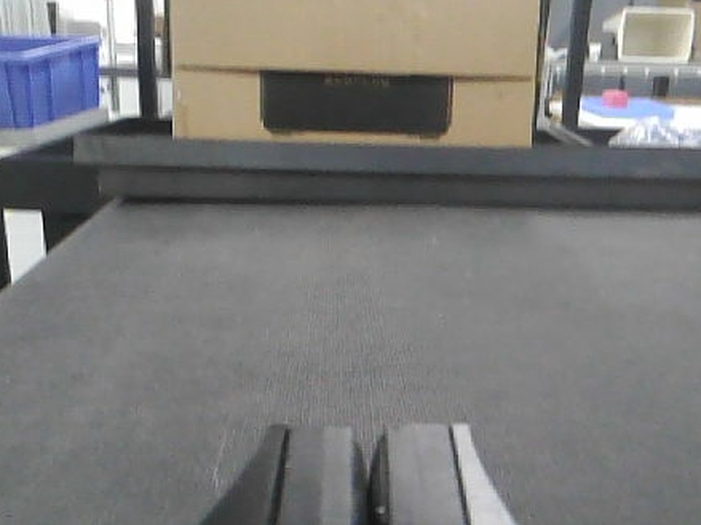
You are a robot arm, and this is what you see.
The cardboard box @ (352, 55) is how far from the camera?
approximately 95.3 cm
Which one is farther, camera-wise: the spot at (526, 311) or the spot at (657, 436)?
the spot at (526, 311)
